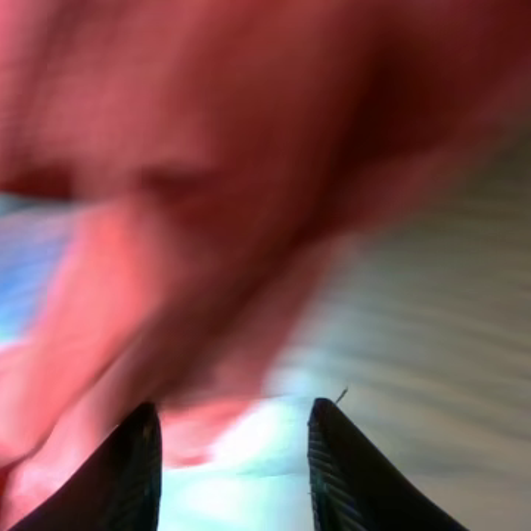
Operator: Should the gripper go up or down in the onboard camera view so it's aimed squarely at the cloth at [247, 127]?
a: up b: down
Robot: a
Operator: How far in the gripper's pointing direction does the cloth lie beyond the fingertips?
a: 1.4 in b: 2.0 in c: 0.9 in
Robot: b
